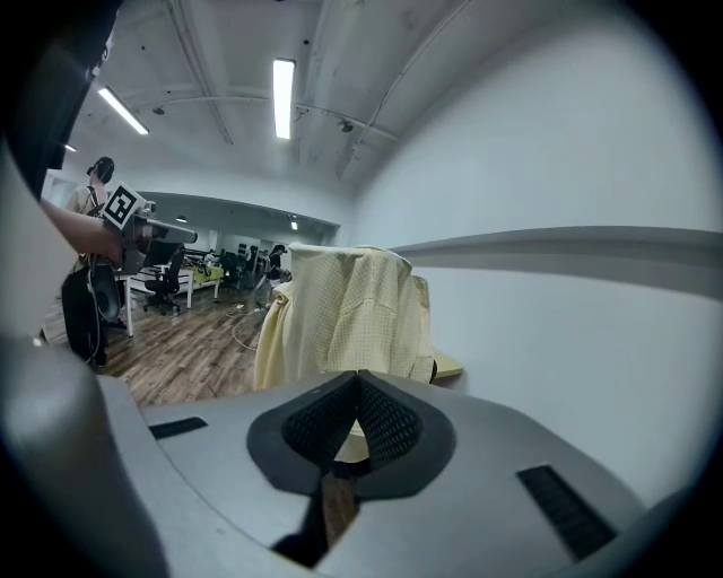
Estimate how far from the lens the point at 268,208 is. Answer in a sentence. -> The point at 268,208 sits 111.2 inches from the camera.
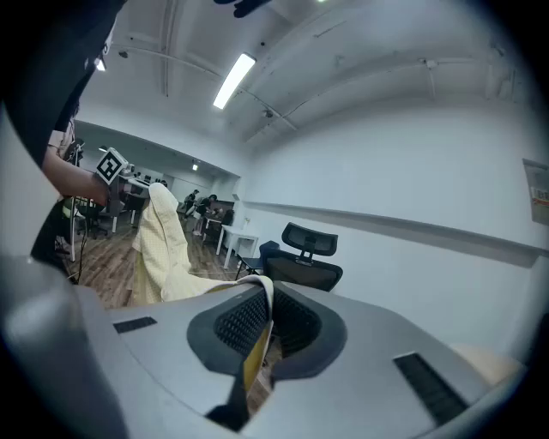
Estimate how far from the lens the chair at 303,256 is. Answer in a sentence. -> The chair at 303,256 sits 29.7 inches from the camera.
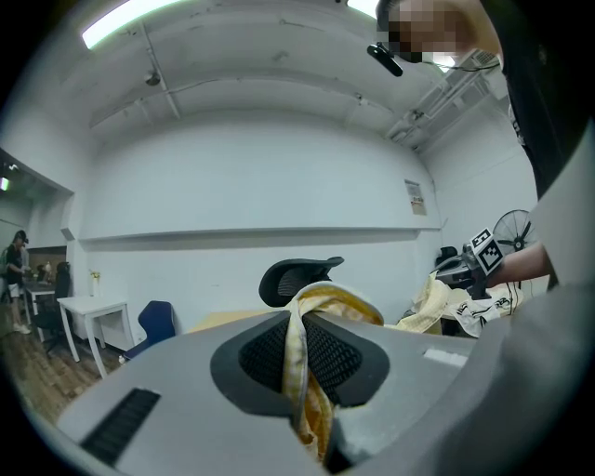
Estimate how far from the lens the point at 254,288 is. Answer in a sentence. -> The point at 254,288 sits 48.5 inches from the camera.
